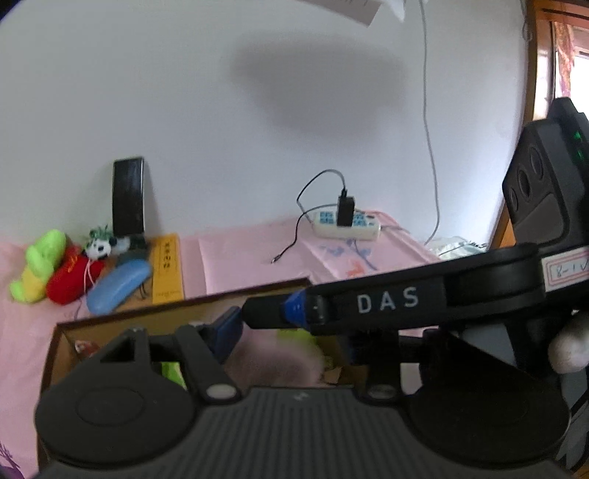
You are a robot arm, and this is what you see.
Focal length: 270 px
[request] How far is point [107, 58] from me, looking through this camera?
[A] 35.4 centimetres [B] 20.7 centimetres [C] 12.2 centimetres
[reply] A
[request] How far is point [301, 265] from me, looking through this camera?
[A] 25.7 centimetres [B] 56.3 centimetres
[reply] B
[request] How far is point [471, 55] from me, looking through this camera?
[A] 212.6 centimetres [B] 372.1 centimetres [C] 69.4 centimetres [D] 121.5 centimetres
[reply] C
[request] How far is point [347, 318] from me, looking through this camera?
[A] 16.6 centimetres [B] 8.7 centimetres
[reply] B
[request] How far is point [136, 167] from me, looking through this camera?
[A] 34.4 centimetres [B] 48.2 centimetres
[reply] B
